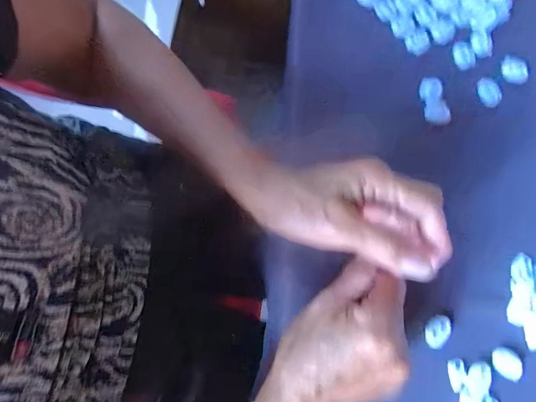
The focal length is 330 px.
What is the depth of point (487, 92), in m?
0.308
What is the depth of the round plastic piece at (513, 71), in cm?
32.0
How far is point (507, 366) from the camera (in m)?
0.262
